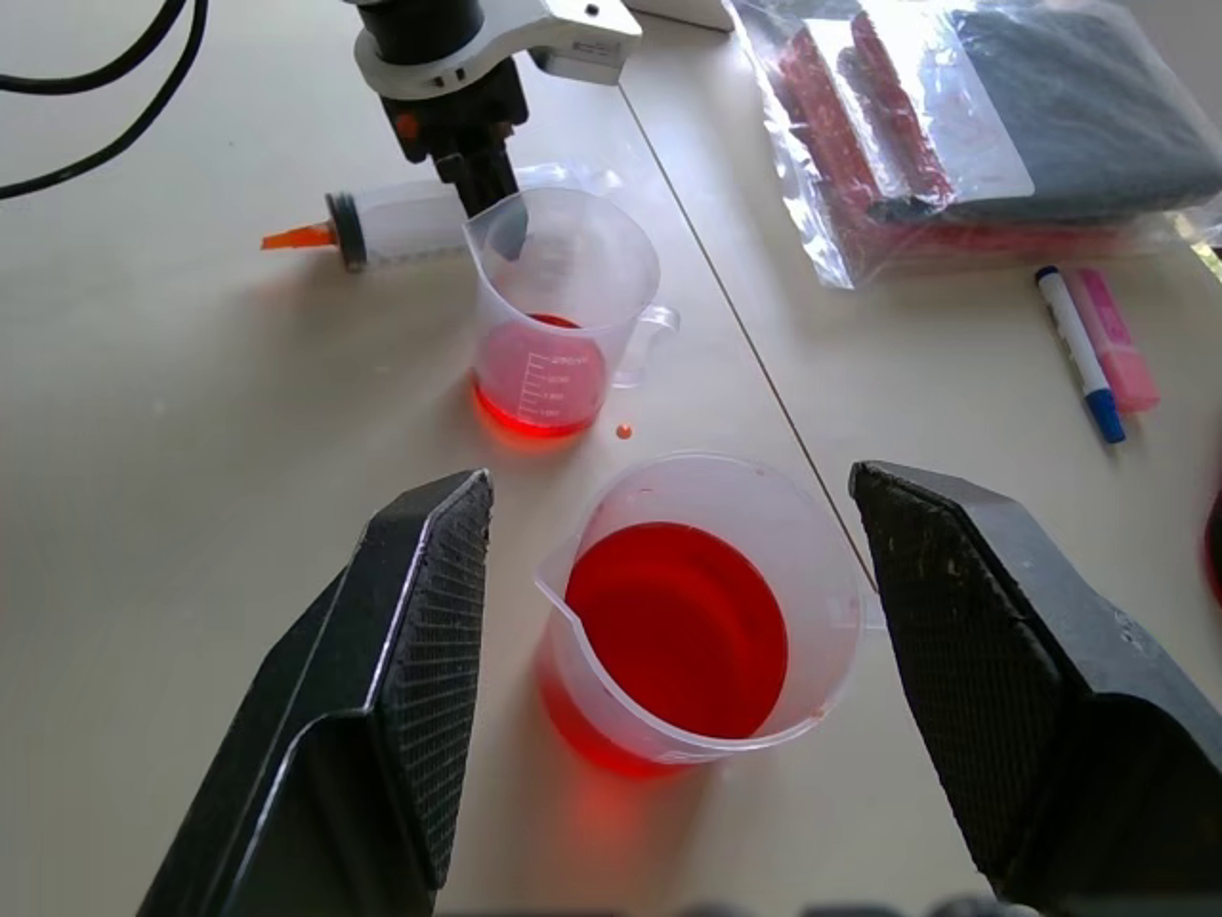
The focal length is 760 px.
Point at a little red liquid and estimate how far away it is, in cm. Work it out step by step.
Location: (541, 381)
Edges: (477, 366), (604, 398)
Apparent span = sqrt((604 - 477)**2 + (398 - 366)**2) = 131 px
True span ~ 5.8 cm
Depth = focal length * true span / apparent span = 760 * 5.8 / 131 = 33.6 cm
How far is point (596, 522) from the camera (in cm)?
24.8
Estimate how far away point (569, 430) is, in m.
0.361
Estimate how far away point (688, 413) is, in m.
0.385
